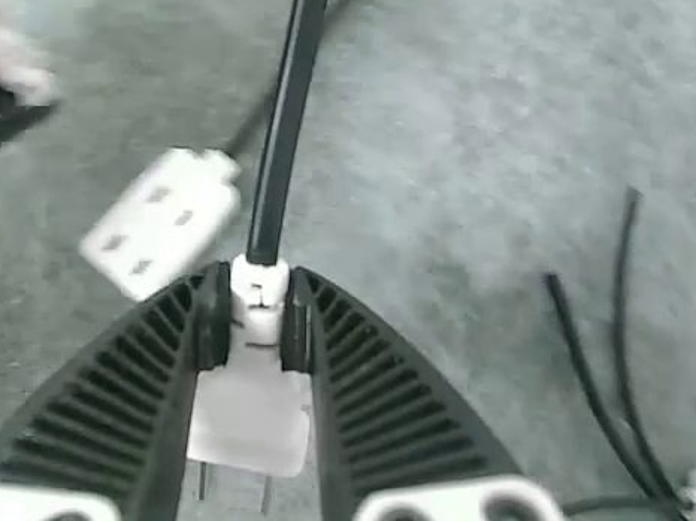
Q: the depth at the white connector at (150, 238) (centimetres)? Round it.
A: 25 centimetres
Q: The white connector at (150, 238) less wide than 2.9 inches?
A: yes
